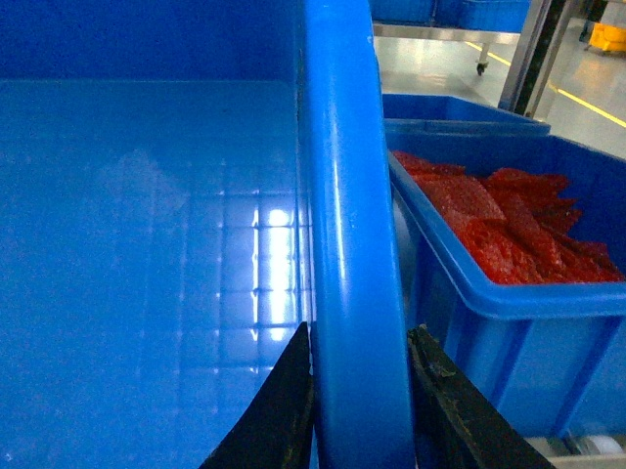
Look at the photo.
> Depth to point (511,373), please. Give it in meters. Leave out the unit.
0.278
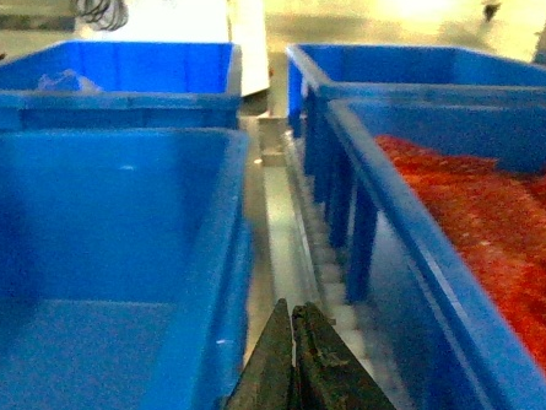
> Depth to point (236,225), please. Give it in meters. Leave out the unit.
0.257
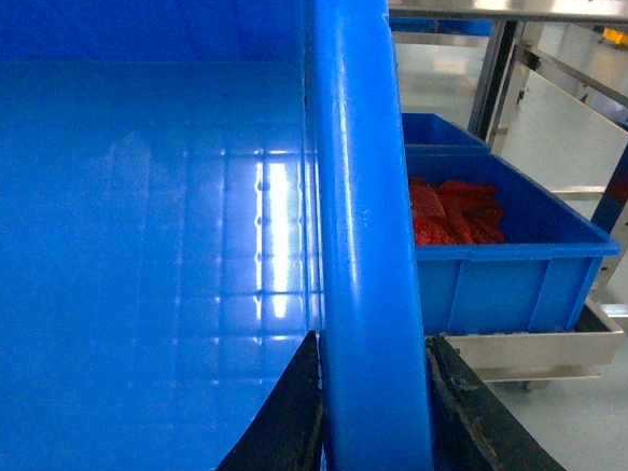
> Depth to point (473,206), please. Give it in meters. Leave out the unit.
0.923
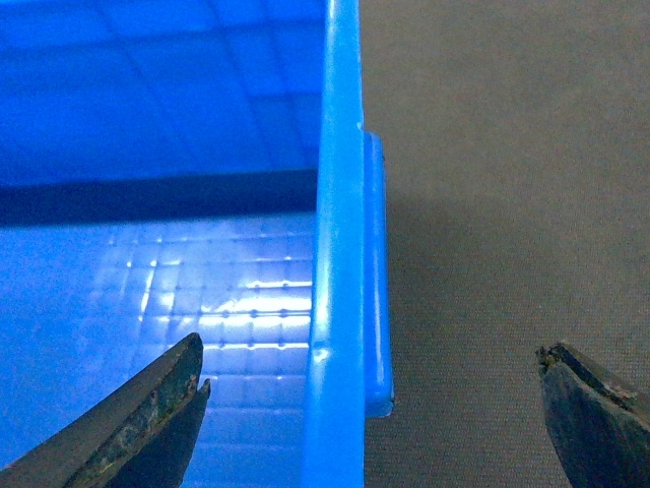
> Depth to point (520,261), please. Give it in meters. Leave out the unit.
0.297
